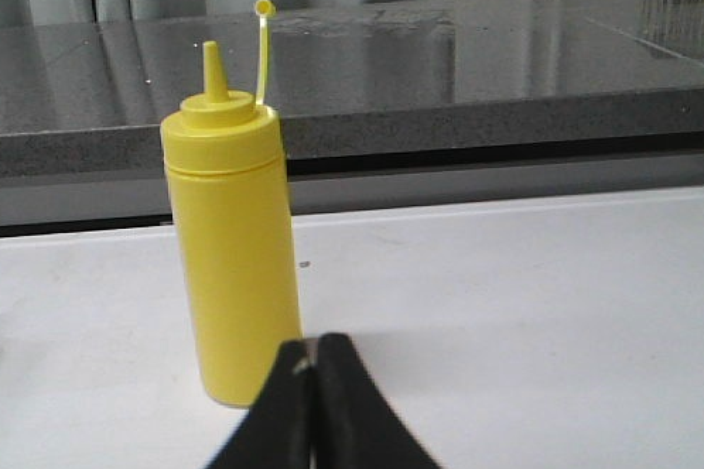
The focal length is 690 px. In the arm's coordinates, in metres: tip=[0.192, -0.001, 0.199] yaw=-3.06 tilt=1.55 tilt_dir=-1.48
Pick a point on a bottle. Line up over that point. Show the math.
Bottle: pixel (231, 245)
Going straight down, the gripper lands: below the picture
Offset right in the picture ≈ -0.054 m
Offset up in the picture ≈ 0.222 m
Picture right, in the arm's axes = (cos(yaw), sin(yaw)) = (cos(-3.06), sin(-3.06)) = (-0.997, -0.082)
Picture up, in the arm's axes = (-sin(yaw), cos(yaw)) = (0.082, -0.997)
Move = offset right · picture right + offset up · picture up = -0.054 · (-0.997, -0.082) + 0.222 · (0.082, -0.997) = (0.072, -0.217) m
Goal = tip + move = (0.192, -0.001) + (0.072, -0.217) = (0.264, -0.218) m
Distance to move = √(0.072² + (-0.217)²) = 0.229 m
Lined up already (within 0.02 m)? 0.229 ≥ 0.02, so no
